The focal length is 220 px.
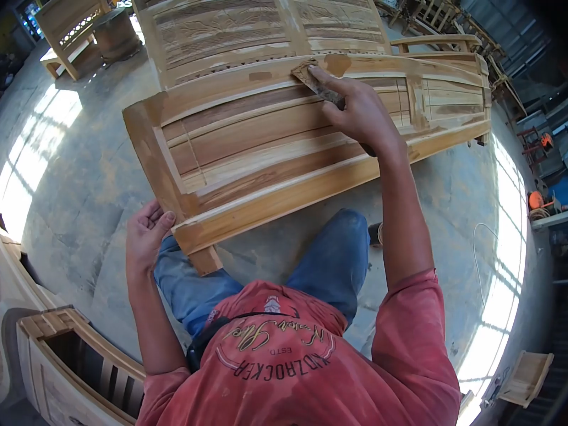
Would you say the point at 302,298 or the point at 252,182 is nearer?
the point at 252,182

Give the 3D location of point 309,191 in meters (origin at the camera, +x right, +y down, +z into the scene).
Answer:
(0.044, -0.037, 0.376)

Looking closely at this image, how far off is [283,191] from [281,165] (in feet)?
0.141

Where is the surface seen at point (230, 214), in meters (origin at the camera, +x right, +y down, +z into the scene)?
(-0.085, 0.002, 0.339)

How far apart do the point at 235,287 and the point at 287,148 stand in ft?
1.292

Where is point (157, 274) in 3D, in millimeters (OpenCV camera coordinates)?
(-338, 163, 501)

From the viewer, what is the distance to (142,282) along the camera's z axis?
28.3cm

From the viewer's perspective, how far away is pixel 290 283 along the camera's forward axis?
0.555m

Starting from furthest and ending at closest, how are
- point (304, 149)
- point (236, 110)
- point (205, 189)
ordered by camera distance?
point (304, 149), point (205, 189), point (236, 110)

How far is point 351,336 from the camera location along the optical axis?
0.835 m

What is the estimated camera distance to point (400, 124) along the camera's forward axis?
41.8 centimetres

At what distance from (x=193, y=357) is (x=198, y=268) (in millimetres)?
241

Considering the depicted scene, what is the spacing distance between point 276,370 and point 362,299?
0.733 m

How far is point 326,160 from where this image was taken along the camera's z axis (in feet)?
1.263

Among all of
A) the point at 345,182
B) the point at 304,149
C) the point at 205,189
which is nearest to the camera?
the point at 205,189

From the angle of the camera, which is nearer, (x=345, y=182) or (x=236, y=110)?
(x=236, y=110)

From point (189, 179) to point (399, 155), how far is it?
301 mm

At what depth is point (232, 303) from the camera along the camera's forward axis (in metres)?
0.493

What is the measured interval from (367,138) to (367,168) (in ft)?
0.497

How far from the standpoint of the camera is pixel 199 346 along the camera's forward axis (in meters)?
0.383

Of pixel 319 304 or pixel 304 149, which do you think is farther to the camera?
pixel 319 304

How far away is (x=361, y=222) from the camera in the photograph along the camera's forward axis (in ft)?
1.898

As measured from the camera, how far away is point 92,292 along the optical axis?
683mm
